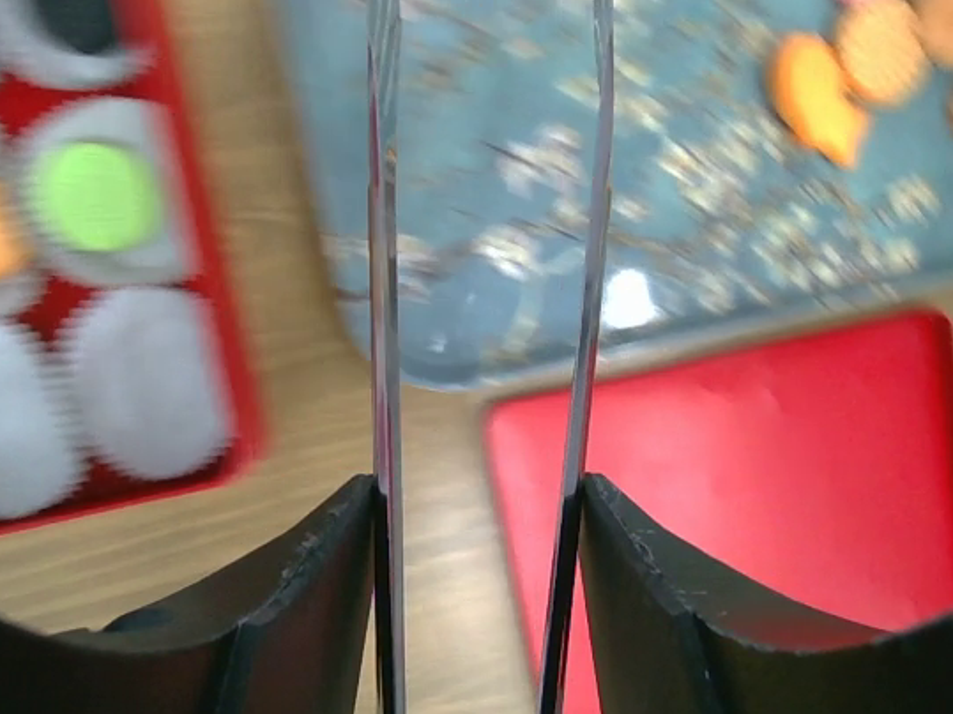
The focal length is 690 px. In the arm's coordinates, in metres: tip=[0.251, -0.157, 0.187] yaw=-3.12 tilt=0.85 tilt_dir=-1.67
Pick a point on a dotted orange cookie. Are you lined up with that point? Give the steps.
Dotted orange cookie: pixel (881, 53)
Spot straight below the gripper: (430, 430)
Error right in the picture ≈ 0.216 m
Error up in the picture ≈ 0.178 m
Picture right, in the arm's axes = (cos(yaw), sin(yaw)) = (cos(-3.12), sin(-3.12)) = (-1.000, -0.022)
Picture up, in the arm's axes = (-sin(yaw), cos(yaw)) = (0.022, -1.000)
Move = error right * picture right + error up * picture up = 0.216 * (-1.000, -0.022) + 0.178 * (0.022, -1.000) = (-0.212, -0.183) m
Goal = tip + move = (0.251, -0.157) + (-0.212, -0.183) = (0.039, -0.340) m
Distance to move = sqrt((-0.212)^2 + (-0.183)^2) = 0.280 m
Lined up (within 0.02 m)? 0.280 >= 0.02, so no
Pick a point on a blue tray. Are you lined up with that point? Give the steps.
Blue tray: pixel (739, 234)
Spot straight below the gripper: (430, 430)
Error right in the picture ≈ 0.152 m
Error up in the picture ≈ 0.095 m
Picture right, in the arm's axes = (cos(yaw), sin(yaw)) = (cos(-3.12), sin(-3.12)) = (-1.000, -0.022)
Picture up, in the arm's axes = (-sin(yaw), cos(yaw)) = (0.022, -1.000)
Move = error right * picture right + error up * picture up = 0.152 * (-1.000, -0.022) + 0.095 * (0.022, -1.000) = (-0.150, -0.098) m
Goal = tip + move = (0.251, -0.157) + (-0.150, -0.098) = (0.101, -0.255) m
Distance to move = sqrt((-0.150)^2 + (-0.098)^2) = 0.179 m
Lined up (within 0.02 m)? 0.179 >= 0.02, so no
